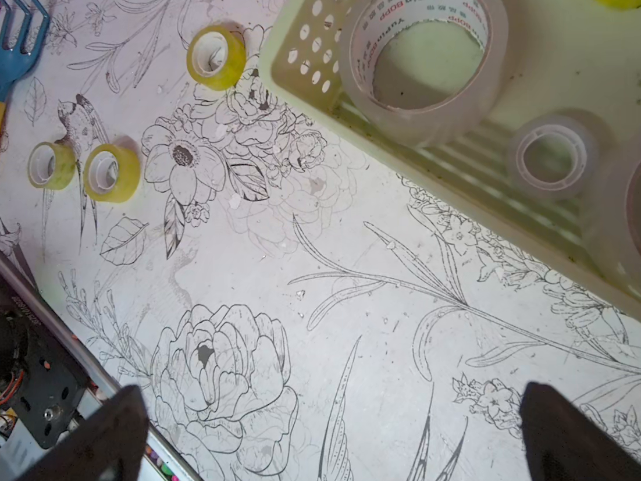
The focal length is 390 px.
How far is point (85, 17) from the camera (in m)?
0.401
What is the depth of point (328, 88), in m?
0.274
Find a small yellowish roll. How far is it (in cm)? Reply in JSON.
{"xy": [215, 53], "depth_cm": 33.4}
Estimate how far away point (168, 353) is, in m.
0.322
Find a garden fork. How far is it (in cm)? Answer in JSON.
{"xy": [10, 63], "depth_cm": 42.2}
